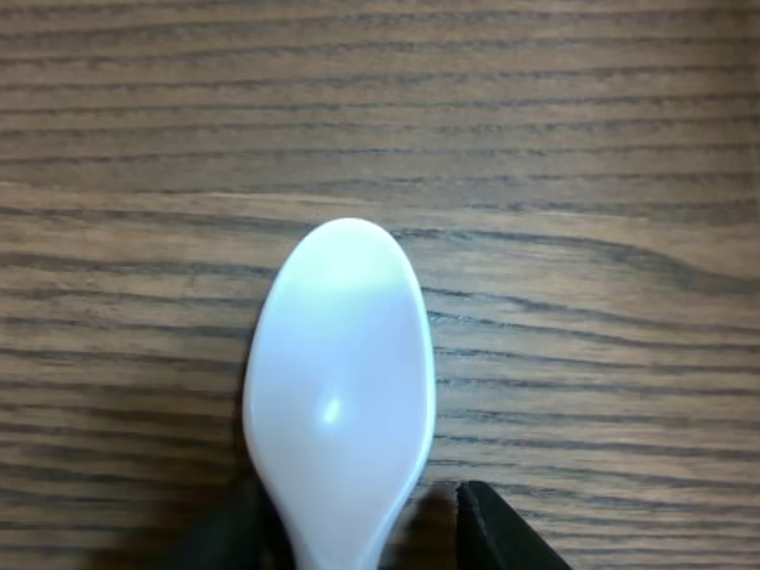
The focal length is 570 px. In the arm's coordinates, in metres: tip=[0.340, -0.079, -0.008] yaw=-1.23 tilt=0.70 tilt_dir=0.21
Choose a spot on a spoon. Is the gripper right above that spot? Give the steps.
Spoon: pixel (339, 379)
Going straight down, the gripper lands at: (356, 502)
Error right in the image ~ -0.003 m
Error up in the image ~ 0.021 m
Image right, in the arm's axes = (cos(yaw), sin(yaw)) = (cos(-1.23), sin(-1.23)) = (0.334, -0.942)
Image up, in the arm's axes = (-sin(yaw), cos(yaw)) = (0.942, 0.334)
Move = error right * image right + error up * image up = -0.003 * (0.334, -0.942) + 0.021 * (0.942, 0.334) = (0.019, 0.010) m
Target = tip + move = (0.340, -0.079) + (0.019, 0.010) = (0.359, -0.069) m
Length of the move = sqrt(0.019**2 + 0.010**2) = 0.021 m
Lined up (within 0.02 m)? 0.021 >= 0.02, so no
